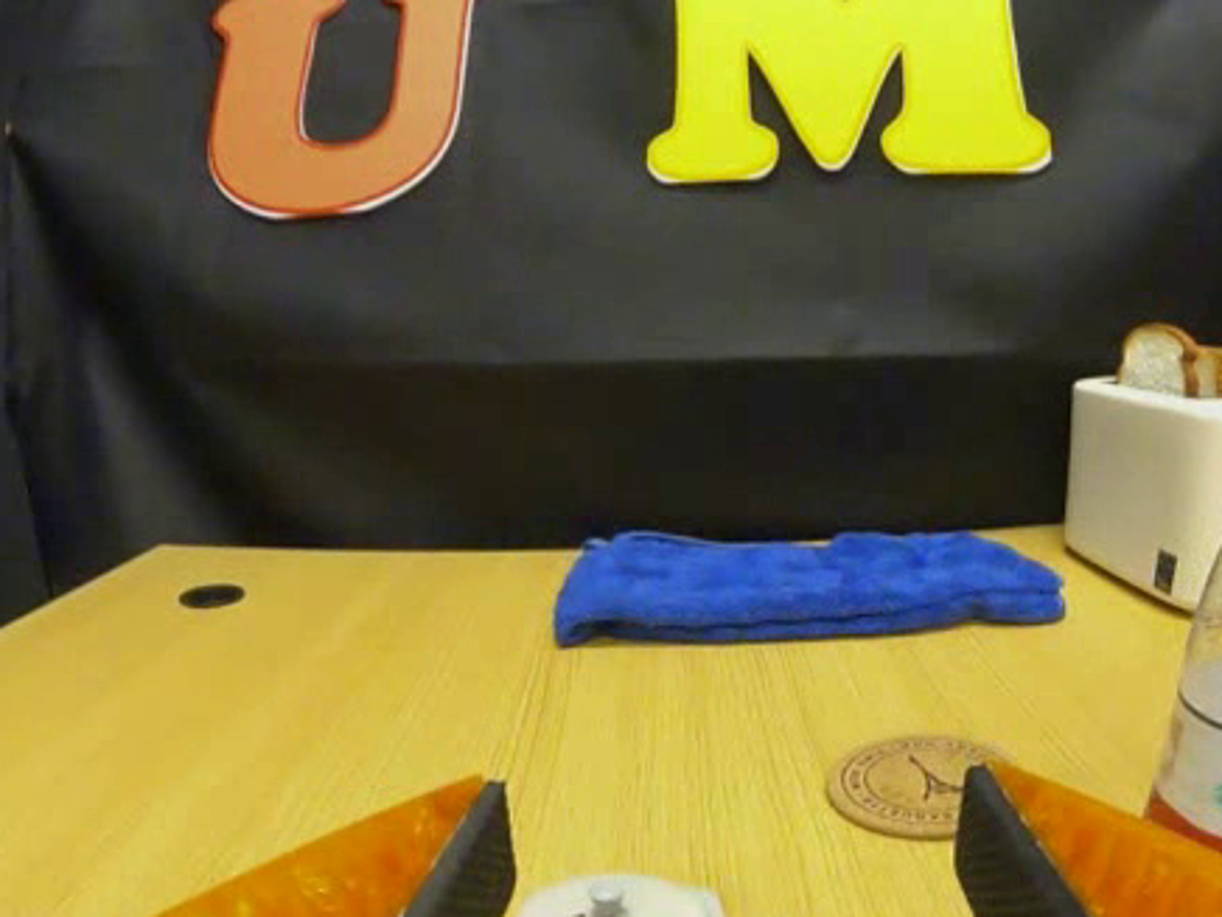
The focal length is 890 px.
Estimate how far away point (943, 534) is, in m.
0.745
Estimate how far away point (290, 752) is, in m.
0.373
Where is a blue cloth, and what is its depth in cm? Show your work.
Pixel: (654, 590)
Edge pixels: (561, 589), (1057, 581)
Span in the image = sqrt((1057 - 561)^2 + (589 - 581)^2) = 496 px
Real span: about 33.6 cm
Depth = focal length * real span / span in the image = 890 * 33.6 / 496 = 60.3 cm
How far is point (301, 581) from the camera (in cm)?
64.3
